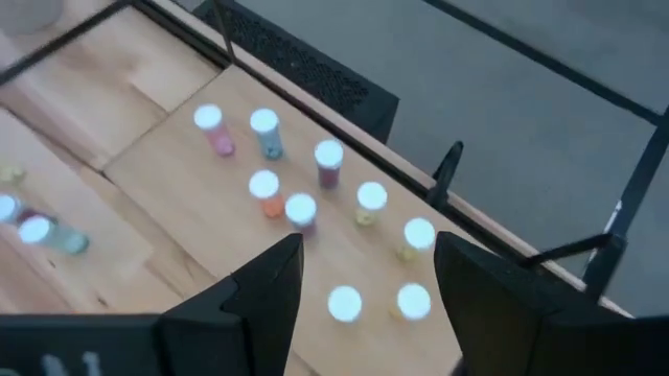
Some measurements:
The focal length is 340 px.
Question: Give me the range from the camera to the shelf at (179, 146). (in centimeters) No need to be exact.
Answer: 38

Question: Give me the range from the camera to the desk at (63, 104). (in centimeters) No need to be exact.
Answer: 45

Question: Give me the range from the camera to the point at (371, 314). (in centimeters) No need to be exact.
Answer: 32

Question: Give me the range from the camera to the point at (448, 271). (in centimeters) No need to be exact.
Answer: 9

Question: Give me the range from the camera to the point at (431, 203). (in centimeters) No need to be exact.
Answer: 38

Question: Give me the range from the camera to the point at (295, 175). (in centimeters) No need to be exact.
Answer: 37

